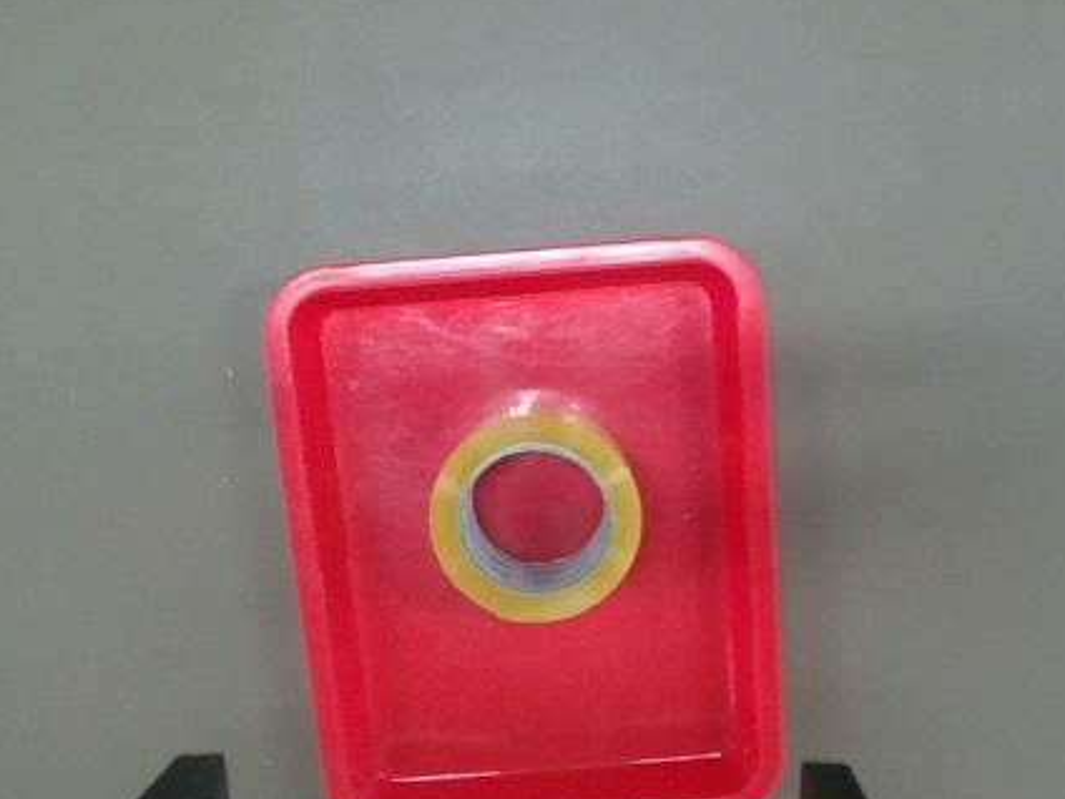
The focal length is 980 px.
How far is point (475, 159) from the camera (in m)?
0.529
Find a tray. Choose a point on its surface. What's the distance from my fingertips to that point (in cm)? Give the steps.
Where the fingertips would meet: pixel (522, 785), depth: about 16.4 cm
Tray: pixel (317, 581), depth: about 53.7 cm
Ahead = object depth - fingertip depth = 53.7 - 16.4 = 37.3 cm
Right of the fingertips: about -13.8 cm
Down from the fingertips: about 2.3 cm
Distance = sqrt(ahead^2 + right^2 + down^2) = sqrt(37.3^2 + (-13.8)^2 + 2.3^2) = 39.8 cm
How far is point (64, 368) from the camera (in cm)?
54.5
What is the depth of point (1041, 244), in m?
0.541
